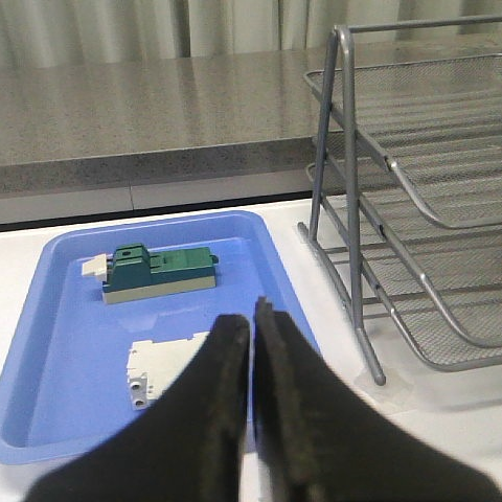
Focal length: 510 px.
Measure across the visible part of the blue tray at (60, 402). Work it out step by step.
Physical size ≈ 28.9 cm
Edges: (0, 376), (276, 251)
Size in the image = √((276 − 0)² + (376 − 251)²) = 303 px
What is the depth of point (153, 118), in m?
0.80
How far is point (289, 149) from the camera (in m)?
0.70
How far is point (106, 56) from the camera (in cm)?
118.5
